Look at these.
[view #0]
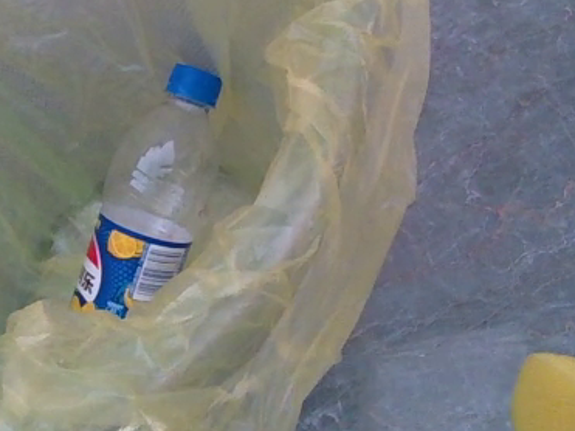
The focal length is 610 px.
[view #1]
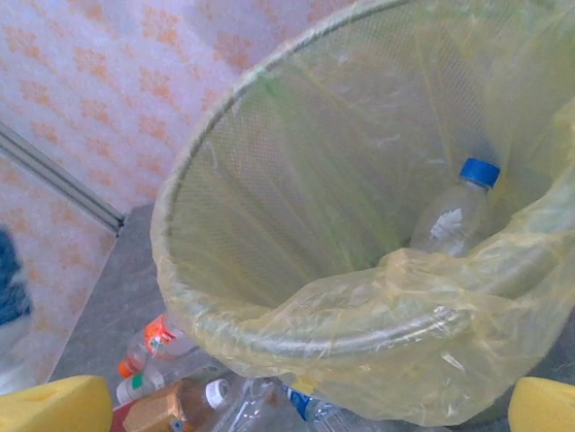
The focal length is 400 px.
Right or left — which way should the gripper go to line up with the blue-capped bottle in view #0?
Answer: left
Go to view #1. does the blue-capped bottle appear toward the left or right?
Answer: right
